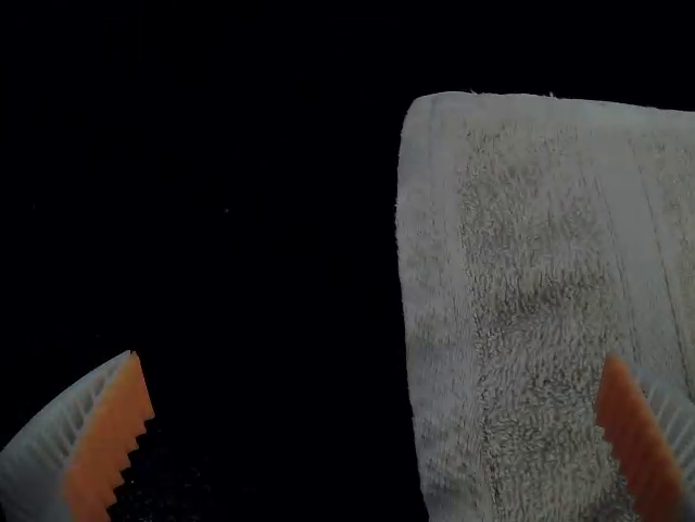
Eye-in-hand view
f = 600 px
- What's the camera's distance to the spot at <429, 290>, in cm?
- Depth: 16.7 centimetres.
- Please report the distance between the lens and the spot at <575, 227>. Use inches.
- 6.9 inches from the camera.
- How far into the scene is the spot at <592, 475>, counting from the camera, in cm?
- I'd estimate 15.2 centimetres.
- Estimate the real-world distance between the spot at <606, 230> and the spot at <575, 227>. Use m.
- Just about 0.011 metres.
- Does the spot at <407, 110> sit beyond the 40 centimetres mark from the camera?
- no
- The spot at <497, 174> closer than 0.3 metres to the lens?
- yes
